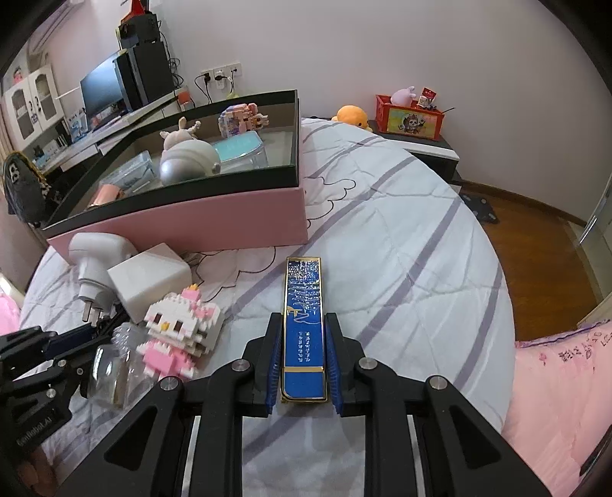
<question>Can you measure the surface at [444, 263] to the pink box @ [214, 214] in mm?</question>
<answer>~154 mm.</answer>
<question>Can you measure the surface at [303, 89] to the surface at [361, 455] in mm?</question>
<answer>~1404 mm.</answer>
<question>Can you measure the surface at [339, 437] to the surface at [252, 163] in mm?</question>
<answer>~195 mm.</answer>
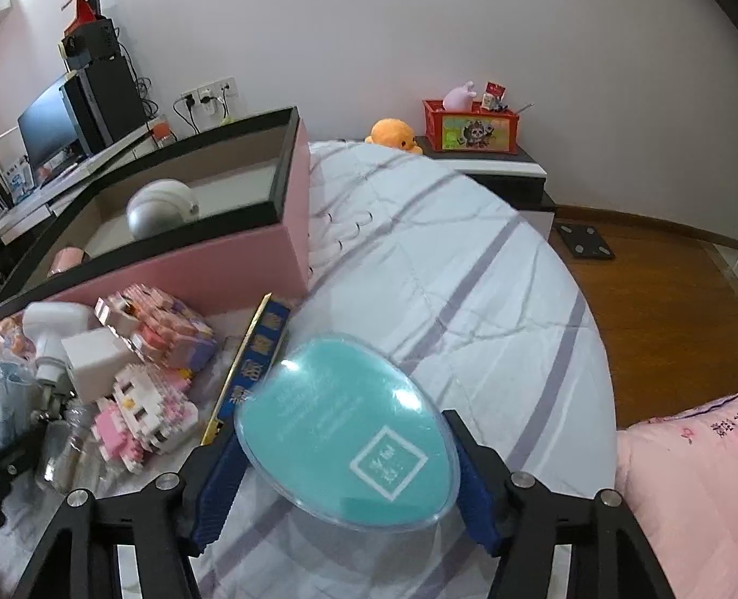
<question>Can you measure the red crate @ [470, 125] to the teal oval case @ [343, 437] in mm?</question>
<answer>~1212 mm.</answer>
<question>Can you measure the surface at [234, 492] to the surface at [542, 528] in mm?</question>
<answer>~87 mm.</answer>
<question>Can you measure the surface at [288, 475] to the surface at [113, 502] in mm?</question>
<answer>~51 mm.</answer>
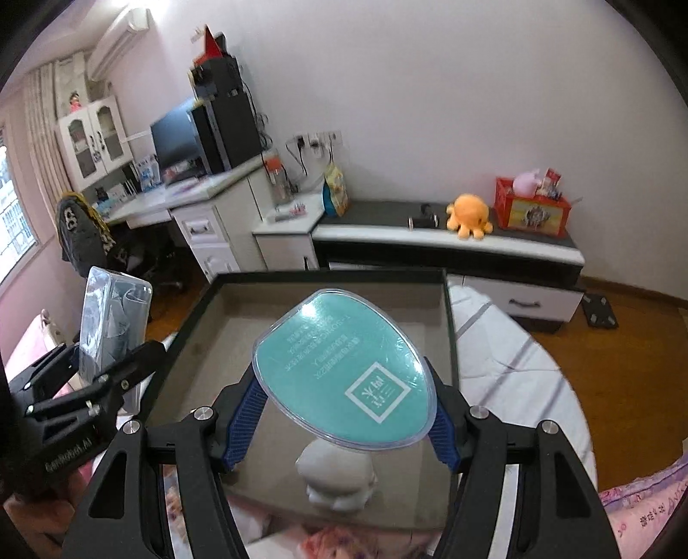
<question>Can you measure the rectangular box @ [112, 318] to the white desk @ [207, 198] in mm?</question>
<answer>~990 mm.</answer>
<question>Can you measure the surface at [255, 131] to the small white figurine @ [340, 477] in mm?</question>
<answer>~1414 mm.</answer>
<question>Can you measure the teal insert @ [344, 374] to the low black-and-white cabinet @ [452, 245] in mm?</question>
<answer>~948 mm.</answer>
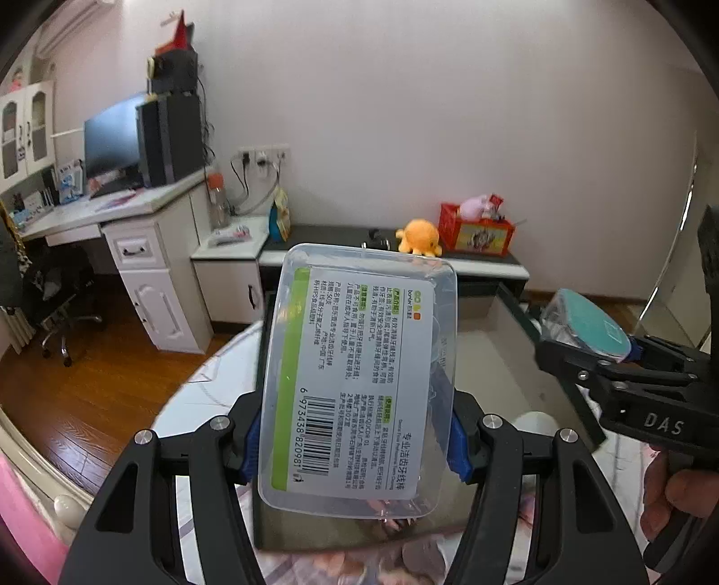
<question>Can you measure the surface at [284, 66] to the oval case @ [584, 329] in mm?</question>
<answer>~1328 mm.</answer>
<question>Can you measure the surface at [201, 298] to the dark-rimmed open tray @ [503, 354] in mm?</question>
<answer>~1192 mm.</answer>
<question>Can you measure the surface at [323, 201] to the surface at [260, 286] in mm?</question>
<answer>~505 mm.</answer>
